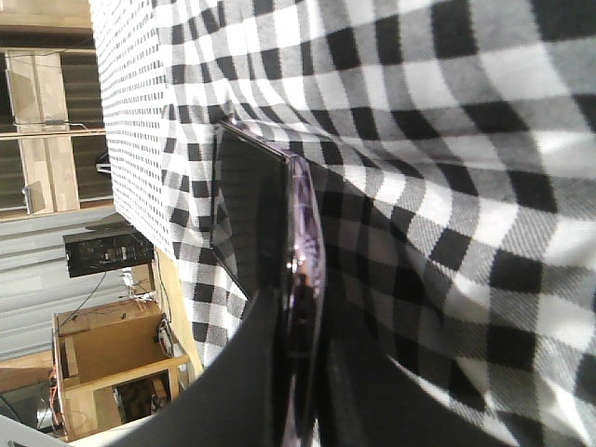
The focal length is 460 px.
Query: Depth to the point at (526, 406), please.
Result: About 10.3 cm.
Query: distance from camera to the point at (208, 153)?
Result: That's 24.6 cm.
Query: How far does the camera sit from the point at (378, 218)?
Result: That's 14.1 cm.
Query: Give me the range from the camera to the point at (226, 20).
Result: Its depth is about 17.6 cm.
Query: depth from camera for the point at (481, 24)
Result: Maybe 8.5 cm.
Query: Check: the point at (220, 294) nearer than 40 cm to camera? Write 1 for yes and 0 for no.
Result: 1
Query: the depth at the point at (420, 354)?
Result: Close to 13.3 cm.
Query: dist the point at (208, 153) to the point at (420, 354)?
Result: My estimate is 15.8 cm.
